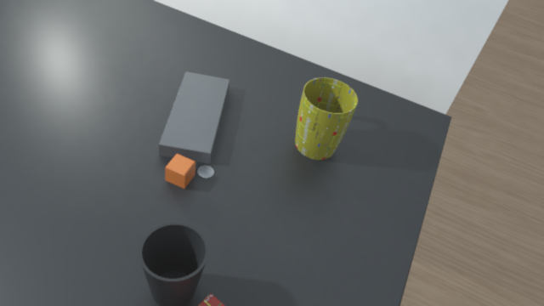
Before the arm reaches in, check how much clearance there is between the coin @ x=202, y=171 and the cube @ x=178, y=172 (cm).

0.4

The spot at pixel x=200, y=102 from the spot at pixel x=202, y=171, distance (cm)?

12.2

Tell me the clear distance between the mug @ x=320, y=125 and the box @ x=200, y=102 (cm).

11.4

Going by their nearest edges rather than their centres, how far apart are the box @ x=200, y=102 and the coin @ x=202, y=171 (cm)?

0.4

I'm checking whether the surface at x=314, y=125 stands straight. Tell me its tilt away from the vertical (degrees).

3

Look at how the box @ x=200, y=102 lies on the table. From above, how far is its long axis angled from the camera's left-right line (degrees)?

84

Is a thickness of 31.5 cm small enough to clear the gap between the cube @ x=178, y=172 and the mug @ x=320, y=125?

No.

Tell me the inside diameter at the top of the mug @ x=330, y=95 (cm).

7.4

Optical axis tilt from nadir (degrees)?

44

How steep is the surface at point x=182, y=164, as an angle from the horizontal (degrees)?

0

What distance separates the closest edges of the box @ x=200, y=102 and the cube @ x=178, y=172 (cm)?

1.5

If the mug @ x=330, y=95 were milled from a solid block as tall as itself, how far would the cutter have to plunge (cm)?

9.7

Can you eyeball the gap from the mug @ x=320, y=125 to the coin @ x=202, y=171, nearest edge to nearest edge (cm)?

13.4

